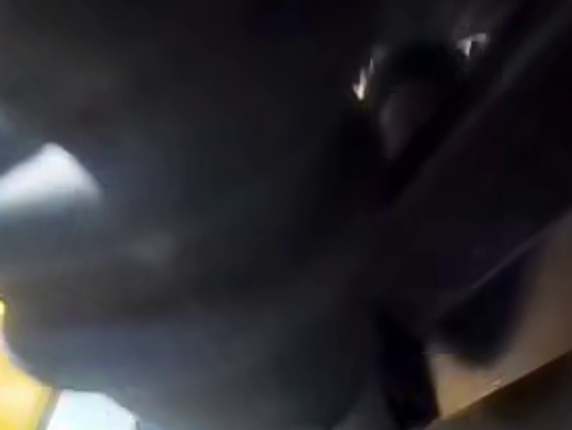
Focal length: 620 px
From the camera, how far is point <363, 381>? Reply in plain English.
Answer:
The distance between the lens and point <363, 381> is 0.087m.
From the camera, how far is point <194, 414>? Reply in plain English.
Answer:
The distance between the lens and point <194, 414> is 0.079m.
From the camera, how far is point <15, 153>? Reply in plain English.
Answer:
The distance between the lens and point <15, 153> is 0.060m.
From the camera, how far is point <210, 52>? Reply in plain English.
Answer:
The distance between the lens and point <210, 52> is 0.058m.
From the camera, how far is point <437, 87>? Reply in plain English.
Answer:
The distance between the lens and point <437, 87> is 0.107m.
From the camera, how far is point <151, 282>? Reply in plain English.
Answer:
The distance between the lens and point <151, 282> is 0.066m.
